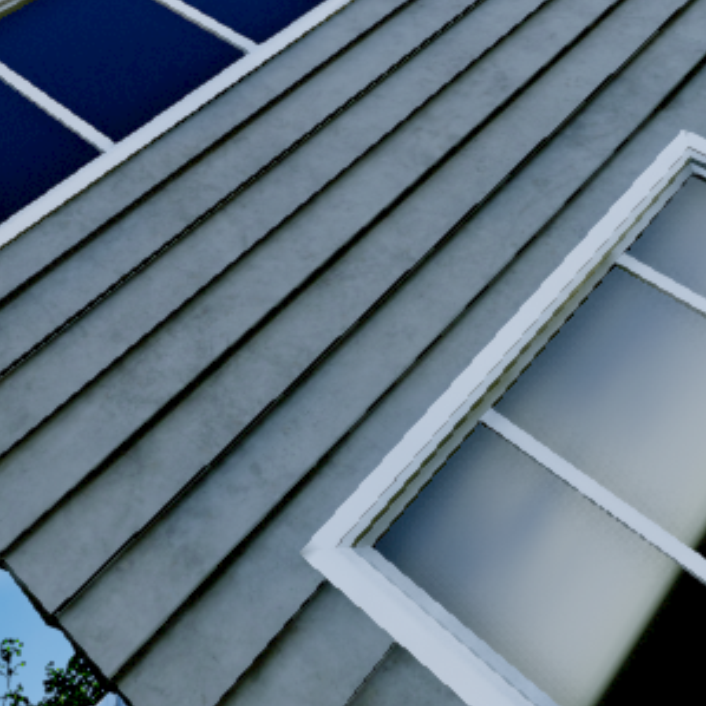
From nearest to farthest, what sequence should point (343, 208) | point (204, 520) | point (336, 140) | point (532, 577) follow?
point (532, 577), point (204, 520), point (343, 208), point (336, 140)

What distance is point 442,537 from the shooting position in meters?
2.14

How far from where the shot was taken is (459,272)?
8.23ft

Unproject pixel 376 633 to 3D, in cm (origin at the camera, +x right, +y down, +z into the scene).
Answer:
(8, 71, 200)

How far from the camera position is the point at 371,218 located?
2689mm

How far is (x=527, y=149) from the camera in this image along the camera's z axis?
2.72 meters

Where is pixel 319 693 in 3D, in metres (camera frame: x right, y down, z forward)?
(-0.06, 0.82, 1.97)

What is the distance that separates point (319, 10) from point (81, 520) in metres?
2.29

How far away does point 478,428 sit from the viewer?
2.28m

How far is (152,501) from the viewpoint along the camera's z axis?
2319 millimetres

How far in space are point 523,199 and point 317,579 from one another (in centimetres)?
143

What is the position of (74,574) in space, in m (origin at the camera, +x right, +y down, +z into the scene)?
(-0.70, 0.58, 2.26)

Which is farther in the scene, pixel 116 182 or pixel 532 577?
pixel 116 182

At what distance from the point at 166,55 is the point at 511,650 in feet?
9.23

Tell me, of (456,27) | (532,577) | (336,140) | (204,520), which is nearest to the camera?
(532,577)

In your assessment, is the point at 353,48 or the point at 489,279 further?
the point at 353,48

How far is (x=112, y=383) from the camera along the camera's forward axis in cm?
256

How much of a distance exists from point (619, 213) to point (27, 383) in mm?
1989

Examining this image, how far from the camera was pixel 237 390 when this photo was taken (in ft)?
8.05

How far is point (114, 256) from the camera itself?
2.82 meters

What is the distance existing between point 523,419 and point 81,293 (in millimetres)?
1532

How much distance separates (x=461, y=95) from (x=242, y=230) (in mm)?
1013

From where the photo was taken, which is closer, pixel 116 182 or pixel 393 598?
pixel 393 598
